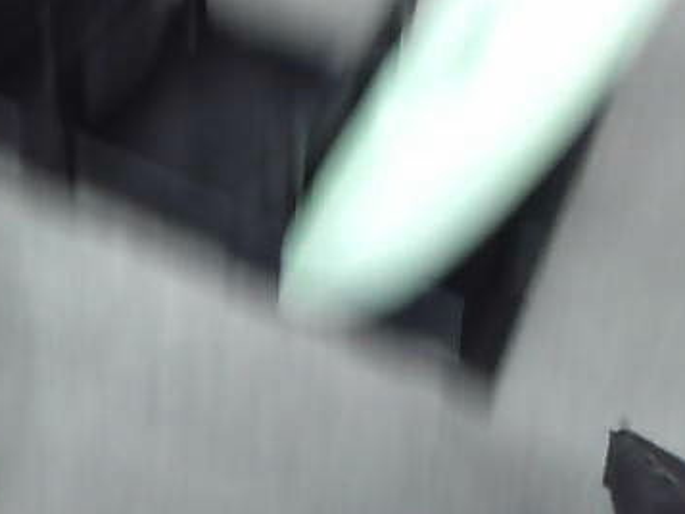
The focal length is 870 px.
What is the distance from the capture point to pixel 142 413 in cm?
30.0

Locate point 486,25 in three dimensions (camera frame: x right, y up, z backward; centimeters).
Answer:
(3.5, 5.7, -21.6)

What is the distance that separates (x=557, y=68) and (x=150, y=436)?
0.188 m

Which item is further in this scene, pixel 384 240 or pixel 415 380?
pixel 415 380

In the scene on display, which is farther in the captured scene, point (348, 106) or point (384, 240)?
point (348, 106)

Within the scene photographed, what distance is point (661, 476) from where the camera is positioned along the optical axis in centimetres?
10.6

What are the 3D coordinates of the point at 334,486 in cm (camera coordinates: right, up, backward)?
(-0.3, -7.6, -28.9)

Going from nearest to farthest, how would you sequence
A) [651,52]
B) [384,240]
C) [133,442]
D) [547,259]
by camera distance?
[384,240] → [133,442] → [547,259] → [651,52]

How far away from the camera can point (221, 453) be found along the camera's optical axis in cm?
29.3

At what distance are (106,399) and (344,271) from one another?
12.8cm

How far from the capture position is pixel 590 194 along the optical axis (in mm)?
365

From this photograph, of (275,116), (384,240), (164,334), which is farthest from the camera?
(275,116)

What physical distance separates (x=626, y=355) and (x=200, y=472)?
15.8 centimetres

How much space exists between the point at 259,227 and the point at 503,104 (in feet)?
0.501

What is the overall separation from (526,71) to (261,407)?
0.167 m

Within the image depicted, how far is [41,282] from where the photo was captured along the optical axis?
328 millimetres

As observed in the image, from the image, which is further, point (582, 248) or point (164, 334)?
point (582, 248)

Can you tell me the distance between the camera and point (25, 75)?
0.368 meters

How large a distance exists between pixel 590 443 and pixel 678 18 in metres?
0.234

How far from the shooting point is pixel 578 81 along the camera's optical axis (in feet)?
0.611

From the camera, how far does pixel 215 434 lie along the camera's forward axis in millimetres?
297

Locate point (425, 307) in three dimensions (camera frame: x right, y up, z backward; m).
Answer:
(0.027, -0.017, -0.290)

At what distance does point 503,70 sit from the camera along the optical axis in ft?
0.585
